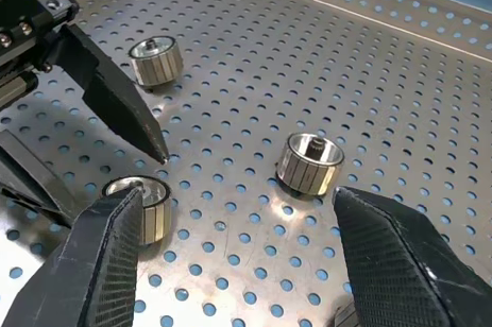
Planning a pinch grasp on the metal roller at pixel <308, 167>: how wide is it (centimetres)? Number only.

3.3

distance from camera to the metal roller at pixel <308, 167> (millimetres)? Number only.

235

